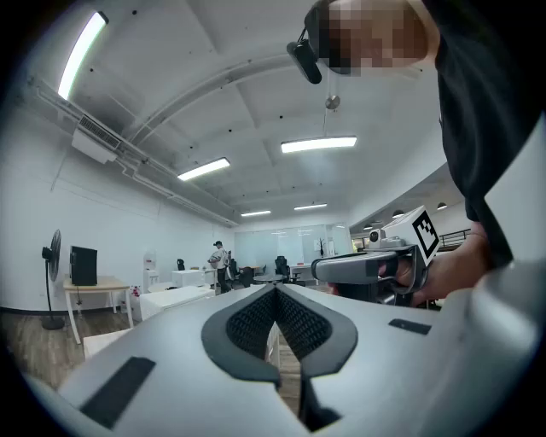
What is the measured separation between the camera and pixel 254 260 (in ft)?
18.687

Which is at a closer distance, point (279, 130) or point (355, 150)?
point (279, 130)

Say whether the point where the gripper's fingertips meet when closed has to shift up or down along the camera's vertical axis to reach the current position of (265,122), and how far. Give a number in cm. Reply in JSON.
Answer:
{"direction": "up", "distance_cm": 194.6}

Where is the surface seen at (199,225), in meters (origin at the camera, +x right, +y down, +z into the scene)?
(-2.661, 0.204, 4.226)

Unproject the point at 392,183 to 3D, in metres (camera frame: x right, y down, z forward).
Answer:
(3.179, -0.992, 2.670)

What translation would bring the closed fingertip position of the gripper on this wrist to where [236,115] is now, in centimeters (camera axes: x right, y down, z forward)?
(-68.4, -195.0, 181.3)

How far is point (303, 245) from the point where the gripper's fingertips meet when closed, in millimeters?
5574

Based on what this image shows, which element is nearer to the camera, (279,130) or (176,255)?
(279,130)

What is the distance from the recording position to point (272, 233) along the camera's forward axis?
5883 millimetres

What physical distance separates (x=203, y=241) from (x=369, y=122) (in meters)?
5.870

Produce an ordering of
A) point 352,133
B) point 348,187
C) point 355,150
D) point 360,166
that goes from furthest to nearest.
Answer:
point 348,187 > point 360,166 > point 355,150 > point 352,133

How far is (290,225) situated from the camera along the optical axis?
580.5cm

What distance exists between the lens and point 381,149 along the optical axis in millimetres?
2731

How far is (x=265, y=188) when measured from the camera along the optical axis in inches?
194.38

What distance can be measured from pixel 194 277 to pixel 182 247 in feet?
7.295

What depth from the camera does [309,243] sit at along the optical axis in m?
5.407

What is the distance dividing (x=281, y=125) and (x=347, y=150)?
194.8 cm

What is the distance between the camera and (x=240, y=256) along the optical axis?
232.04 inches

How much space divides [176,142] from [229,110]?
56.81 inches

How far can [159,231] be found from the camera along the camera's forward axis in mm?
2696

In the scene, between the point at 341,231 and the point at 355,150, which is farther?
the point at 341,231

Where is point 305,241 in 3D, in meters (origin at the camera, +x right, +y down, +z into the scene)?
(1.379, 0.916, 5.469)

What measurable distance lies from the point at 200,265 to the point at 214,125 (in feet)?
13.527

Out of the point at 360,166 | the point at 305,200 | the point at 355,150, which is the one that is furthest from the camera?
the point at 305,200

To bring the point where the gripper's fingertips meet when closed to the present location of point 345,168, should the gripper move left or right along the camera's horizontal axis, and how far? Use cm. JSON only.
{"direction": "right", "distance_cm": 233.5}

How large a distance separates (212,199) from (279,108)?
4.056 m

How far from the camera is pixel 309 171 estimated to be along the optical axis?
394.0cm
